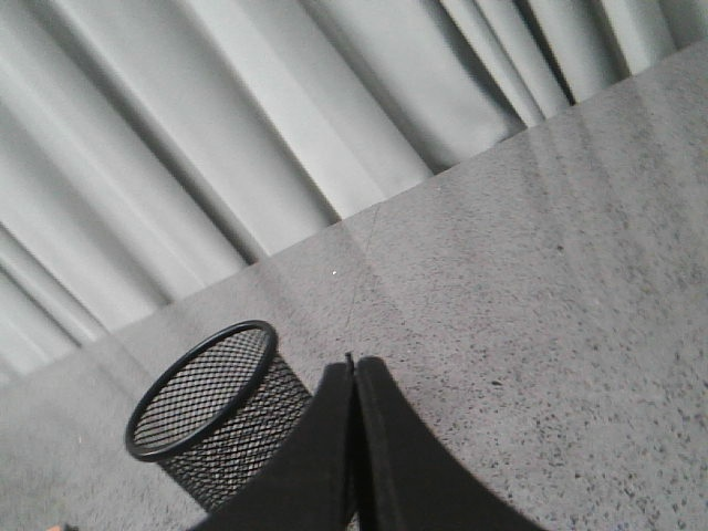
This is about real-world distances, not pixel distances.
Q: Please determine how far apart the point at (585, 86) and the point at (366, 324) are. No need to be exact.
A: Around 36 cm
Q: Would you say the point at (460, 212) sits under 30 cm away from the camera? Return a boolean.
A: False
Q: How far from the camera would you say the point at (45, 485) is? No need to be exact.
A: Around 51 cm
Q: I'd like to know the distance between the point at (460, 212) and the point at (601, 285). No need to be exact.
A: Around 20 cm
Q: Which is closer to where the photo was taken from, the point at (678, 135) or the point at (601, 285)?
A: The point at (601, 285)
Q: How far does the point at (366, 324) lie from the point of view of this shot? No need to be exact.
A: Around 43 cm
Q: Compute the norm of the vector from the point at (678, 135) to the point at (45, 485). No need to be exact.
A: Around 62 cm
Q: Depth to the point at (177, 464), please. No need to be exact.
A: Around 24 cm
